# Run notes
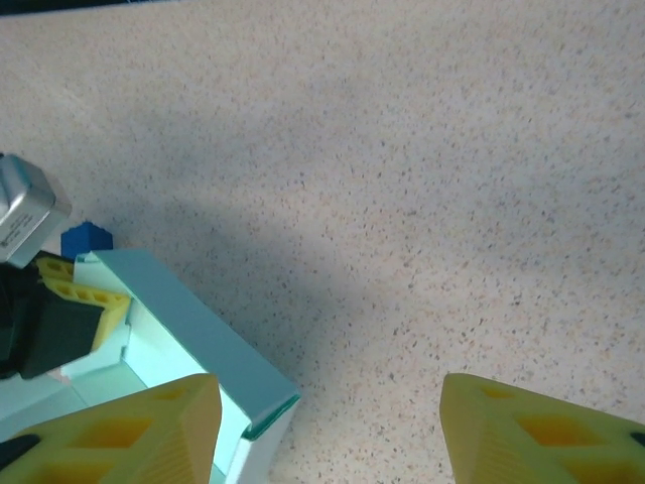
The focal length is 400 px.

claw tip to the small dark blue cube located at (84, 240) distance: 0.358 meters
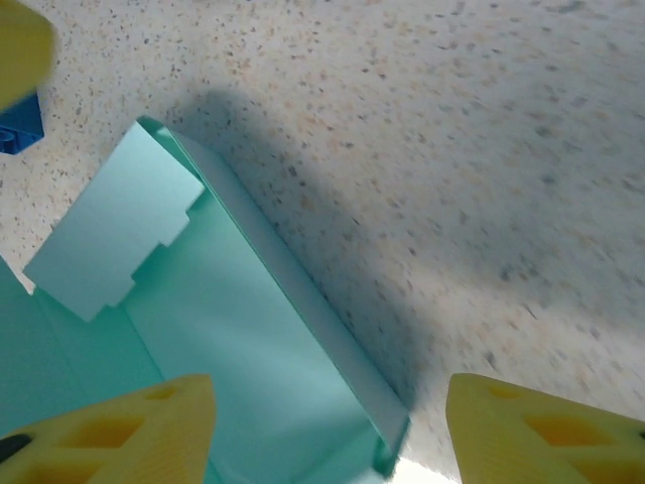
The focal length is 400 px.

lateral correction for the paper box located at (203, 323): left
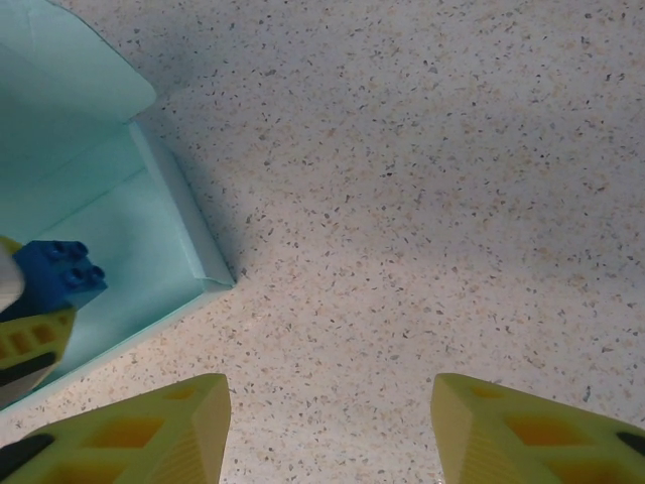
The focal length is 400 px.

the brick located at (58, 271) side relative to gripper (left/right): left
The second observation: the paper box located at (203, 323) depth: 0.195 meters
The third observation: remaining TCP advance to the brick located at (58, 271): 0.095 meters
